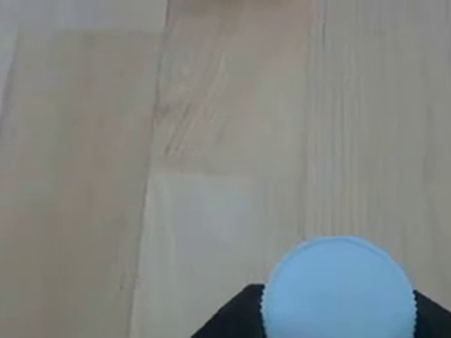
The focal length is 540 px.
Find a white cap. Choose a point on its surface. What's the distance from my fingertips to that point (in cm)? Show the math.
Where the fingertips would meet: at (339, 315), depth ≈ 11.0 cm
White cap: at (338, 297), depth ≈ 8.9 cm
Forward = object depth - fingertip depth = 8.9 - 11.0 = -2.1 cm
Right of the fingertips ≈ -0.2 cm
Down from the fingertips ≈ -0.7 cm
Total distance = √(forward² + right² + down²) = √((-2.1)² + (-0.2)² + (-0.7)²) = 2.2 cm
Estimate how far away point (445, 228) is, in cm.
16.0
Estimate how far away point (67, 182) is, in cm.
16.1
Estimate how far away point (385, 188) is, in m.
0.163
